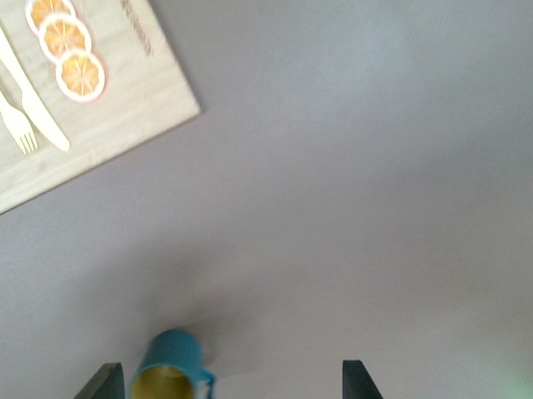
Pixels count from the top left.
Laterally, the wooden cutting board at pixel (147, 98) lies away from the gripper tips by five inches left.
Moving straight along its axis, the tool tip reaches the level of the cup at pixel (166, 381) after thirteen inches.
The left-right offset of the cup at pixel (166, 381) with respect to the end effector is four inches left.
Going by the hand-eye camera, the hand must shift toward the wooden cutting board at pixel (147, 98) up.
The gripper-frame vertical offset from the gripper line to the cup at pixel (166, 381) comes out to seven inches down.
